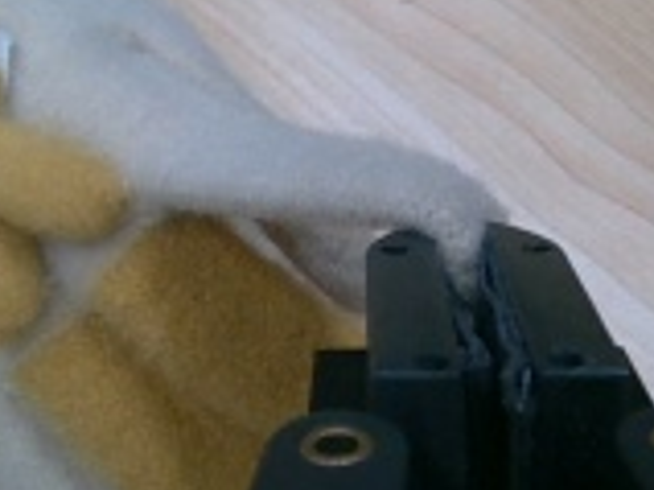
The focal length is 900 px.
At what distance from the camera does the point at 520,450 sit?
75 millimetres

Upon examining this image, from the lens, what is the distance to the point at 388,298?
0.286ft

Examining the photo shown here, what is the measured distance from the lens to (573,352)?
7.6 centimetres

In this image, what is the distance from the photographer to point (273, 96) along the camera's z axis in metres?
0.23

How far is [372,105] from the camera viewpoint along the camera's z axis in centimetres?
23.0

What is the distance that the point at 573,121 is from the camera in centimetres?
22.8

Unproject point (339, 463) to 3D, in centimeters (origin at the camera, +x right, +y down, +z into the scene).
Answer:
(0.1, 1.6, 6.6)

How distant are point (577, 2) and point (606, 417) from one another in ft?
0.65

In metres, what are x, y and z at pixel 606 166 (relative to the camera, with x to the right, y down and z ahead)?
(0.071, -0.020, 0.221)

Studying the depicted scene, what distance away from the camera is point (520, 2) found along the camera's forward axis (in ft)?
0.81

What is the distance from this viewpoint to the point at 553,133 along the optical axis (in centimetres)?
22.6

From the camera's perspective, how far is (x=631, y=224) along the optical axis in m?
0.21

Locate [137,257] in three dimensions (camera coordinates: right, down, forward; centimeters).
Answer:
(-2.9, 0.2, 13.9)
